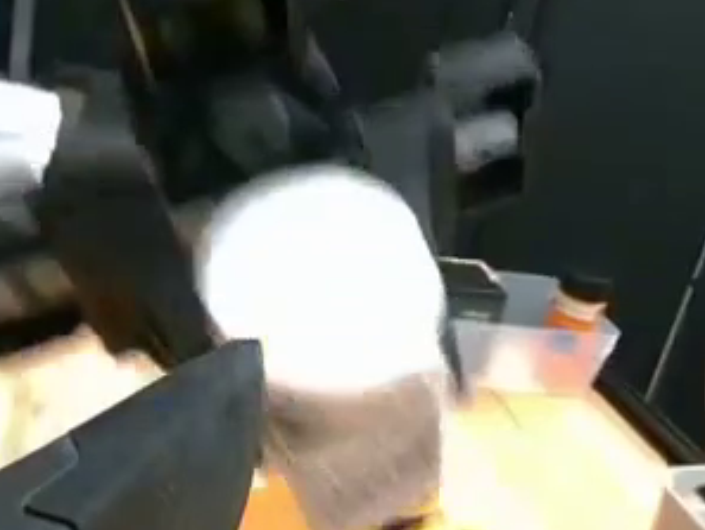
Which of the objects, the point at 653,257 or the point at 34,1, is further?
the point at 34,1

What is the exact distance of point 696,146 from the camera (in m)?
1.46

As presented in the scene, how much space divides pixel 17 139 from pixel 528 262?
4.734 ft

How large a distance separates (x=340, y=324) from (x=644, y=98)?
1.43 metres

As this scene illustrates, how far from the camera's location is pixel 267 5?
20.4 centimetres

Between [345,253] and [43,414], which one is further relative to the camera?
[43,414]

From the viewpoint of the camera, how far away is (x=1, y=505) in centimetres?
6.4

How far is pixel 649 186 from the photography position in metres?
1.49

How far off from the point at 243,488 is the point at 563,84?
1.41 metres

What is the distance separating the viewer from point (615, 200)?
1.50m

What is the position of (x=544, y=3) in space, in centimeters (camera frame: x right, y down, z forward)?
(34.6, -47.0, 134.5)

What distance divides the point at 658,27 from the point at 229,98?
1348 mm

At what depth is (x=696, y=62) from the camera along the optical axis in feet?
4.57

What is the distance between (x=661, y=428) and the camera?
2.115ft

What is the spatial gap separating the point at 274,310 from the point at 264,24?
0.10 metres

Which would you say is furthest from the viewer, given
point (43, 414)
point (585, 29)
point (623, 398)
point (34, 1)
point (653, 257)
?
point (34, 1)

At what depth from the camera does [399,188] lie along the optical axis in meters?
0.21

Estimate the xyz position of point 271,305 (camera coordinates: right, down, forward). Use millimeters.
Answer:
(-15, 7, 146)

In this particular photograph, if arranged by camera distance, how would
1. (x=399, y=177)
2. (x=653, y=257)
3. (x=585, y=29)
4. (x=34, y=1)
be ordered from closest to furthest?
(x=399, y=177) → (x=585, y=29) → (x=653, y=257) → (x=34, y=1)

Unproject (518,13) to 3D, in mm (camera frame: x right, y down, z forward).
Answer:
(301, -454, 1354)

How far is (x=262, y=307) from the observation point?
0.14 m

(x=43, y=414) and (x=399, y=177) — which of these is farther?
(x=43, y=414)

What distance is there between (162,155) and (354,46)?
4.524 feet
